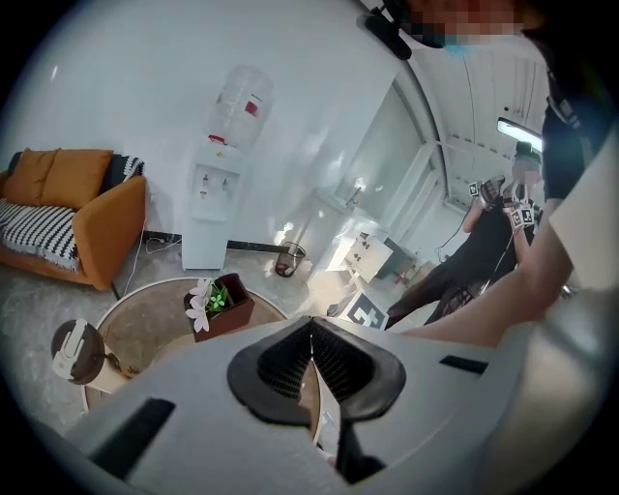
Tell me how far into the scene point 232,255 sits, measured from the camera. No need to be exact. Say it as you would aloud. four feet
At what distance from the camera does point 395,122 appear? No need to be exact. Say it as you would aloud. five feet
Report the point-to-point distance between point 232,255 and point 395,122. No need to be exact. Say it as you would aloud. nine feet
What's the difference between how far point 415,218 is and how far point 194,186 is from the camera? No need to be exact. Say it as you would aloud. nine feet
